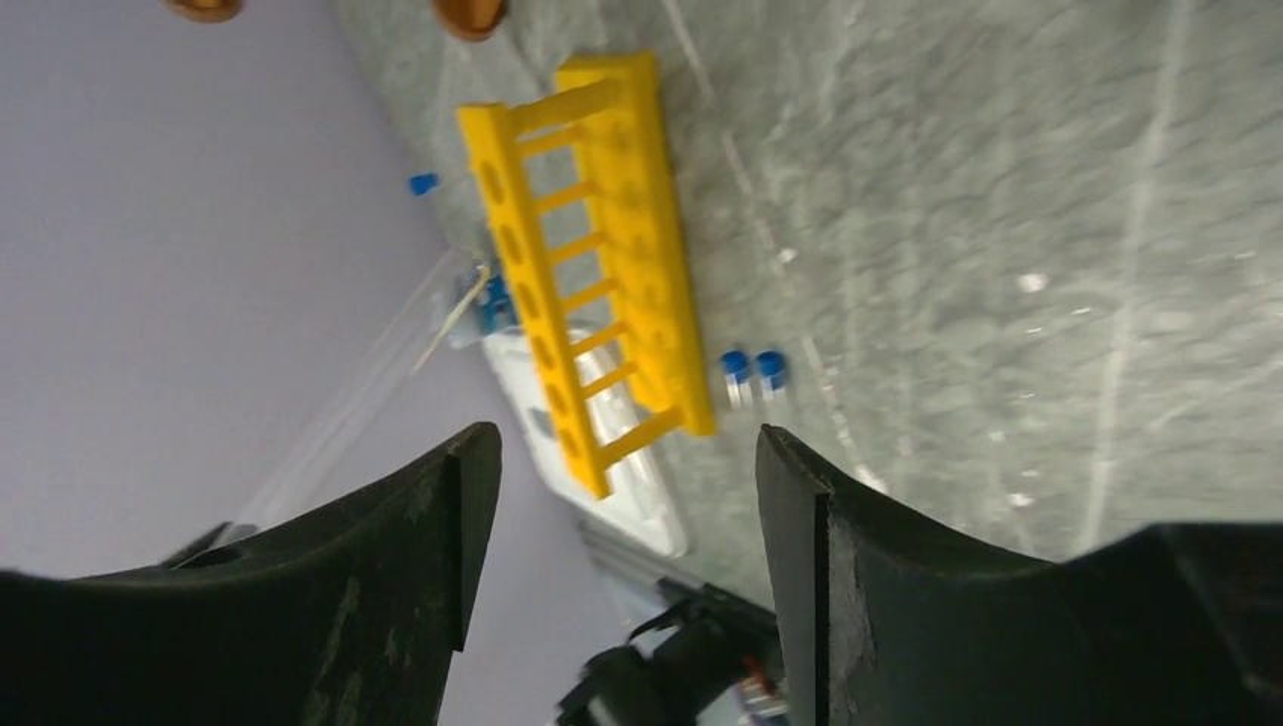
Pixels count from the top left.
i need the depth for the yellow rack @ [599, 117]

about 35.2 centimeters

I'm curious how wide the yellow rack @ [599, 117] is.

about 9.5 centimeters

